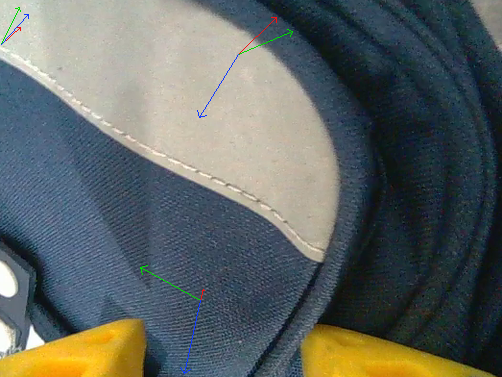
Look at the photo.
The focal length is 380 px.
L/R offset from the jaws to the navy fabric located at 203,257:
left 0.2 inches
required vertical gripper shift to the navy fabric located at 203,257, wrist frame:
up 0.9 inches
